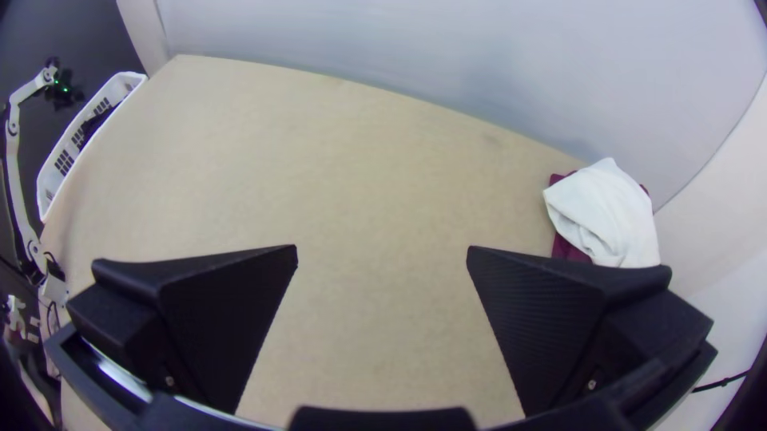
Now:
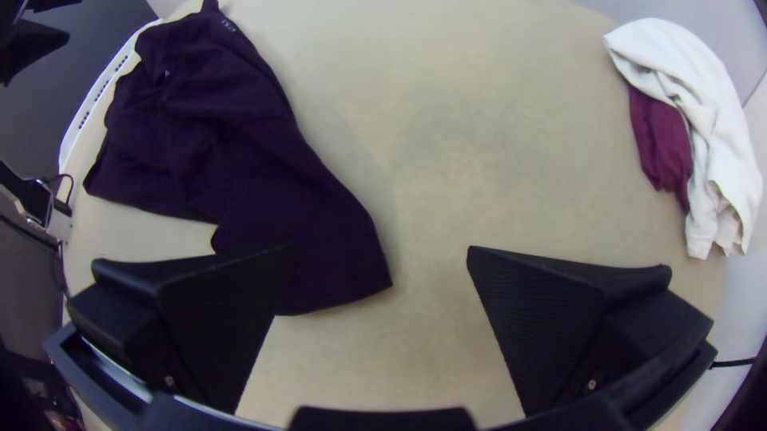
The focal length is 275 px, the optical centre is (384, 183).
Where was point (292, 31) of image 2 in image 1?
[288, 167]
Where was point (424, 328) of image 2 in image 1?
[401, 405]
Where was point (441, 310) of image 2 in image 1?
[410, 395]
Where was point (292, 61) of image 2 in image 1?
[293, 206]
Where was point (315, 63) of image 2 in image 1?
[314, 214]
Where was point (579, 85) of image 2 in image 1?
[514, 238]
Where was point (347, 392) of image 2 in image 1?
out of view
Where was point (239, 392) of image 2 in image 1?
on the gripper
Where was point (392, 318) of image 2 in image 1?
[382, 400]
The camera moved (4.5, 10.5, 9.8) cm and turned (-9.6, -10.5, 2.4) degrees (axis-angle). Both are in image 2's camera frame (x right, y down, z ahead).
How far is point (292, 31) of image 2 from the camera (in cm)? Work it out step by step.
Match in image 1: (288, 167)
Lens distortion: too large to triangulate
Depth by eye ≈ 28.9 cm
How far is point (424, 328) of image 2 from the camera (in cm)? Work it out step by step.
Match in image 1: (401, 405)
Lens distortion: too large to triangulate
Depth by eye ≈ 14.7 cm
